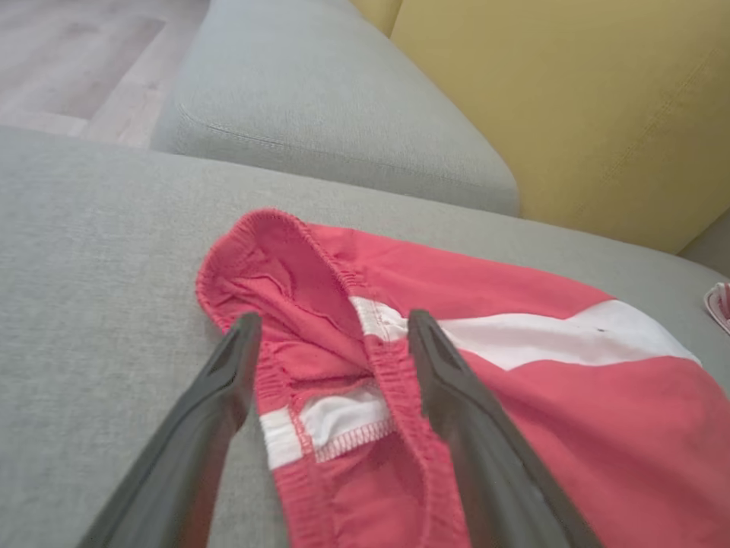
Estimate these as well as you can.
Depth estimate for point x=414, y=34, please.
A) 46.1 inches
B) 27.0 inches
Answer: A
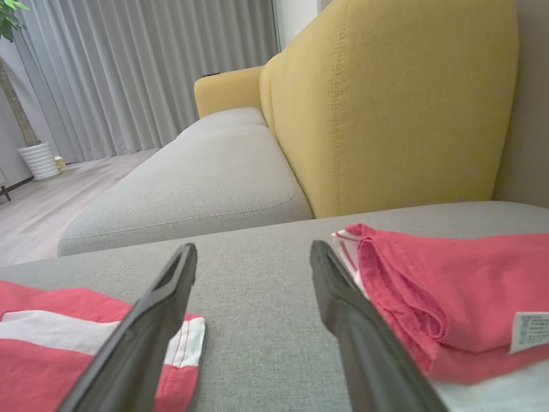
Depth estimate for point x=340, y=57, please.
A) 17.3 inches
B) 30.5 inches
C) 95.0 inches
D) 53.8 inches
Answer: A
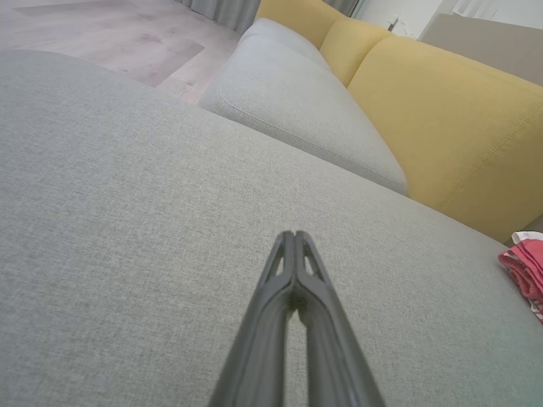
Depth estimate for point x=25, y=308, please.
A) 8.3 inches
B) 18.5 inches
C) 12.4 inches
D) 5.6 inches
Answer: D
